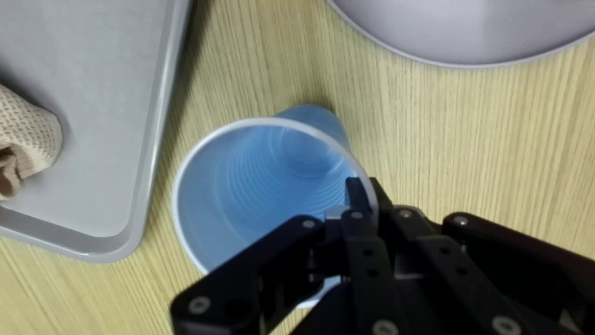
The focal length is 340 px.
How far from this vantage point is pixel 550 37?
22.3 cm

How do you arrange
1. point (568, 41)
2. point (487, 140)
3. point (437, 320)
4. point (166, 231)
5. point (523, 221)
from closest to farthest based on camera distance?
point (437, 320)
point (568, 41)
point (487, 140)
point (523, 221)
point (166, 231)

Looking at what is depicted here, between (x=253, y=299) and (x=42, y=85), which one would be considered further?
(x=42, y=85)

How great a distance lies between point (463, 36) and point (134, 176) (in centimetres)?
28.3

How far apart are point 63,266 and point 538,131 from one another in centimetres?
46.4

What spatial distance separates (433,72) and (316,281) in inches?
7.40

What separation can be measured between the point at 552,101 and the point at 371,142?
0.435 feet

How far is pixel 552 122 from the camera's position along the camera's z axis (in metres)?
0.256

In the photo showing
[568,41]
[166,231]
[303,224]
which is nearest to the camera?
[303,224]

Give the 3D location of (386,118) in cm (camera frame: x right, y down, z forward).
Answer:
(6.6, -3.5, 26.4)

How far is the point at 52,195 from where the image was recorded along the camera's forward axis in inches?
12.44

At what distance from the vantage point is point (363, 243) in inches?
3.91

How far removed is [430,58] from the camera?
232mm

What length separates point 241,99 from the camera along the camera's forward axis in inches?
10.48

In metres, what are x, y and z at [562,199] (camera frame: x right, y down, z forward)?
(0.218, 0.030, 0.283)

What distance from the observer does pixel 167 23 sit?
0.774 feet

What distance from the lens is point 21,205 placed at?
0.323m

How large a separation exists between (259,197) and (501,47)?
0.624 ft

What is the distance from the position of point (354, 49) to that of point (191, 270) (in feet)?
0.869

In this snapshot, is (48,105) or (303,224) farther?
(48,105)

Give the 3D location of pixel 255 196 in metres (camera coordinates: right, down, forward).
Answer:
(-0.029, 0.021, 0.216)

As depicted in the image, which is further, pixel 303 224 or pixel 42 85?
pixel 42 85

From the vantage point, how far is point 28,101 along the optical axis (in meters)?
0.277
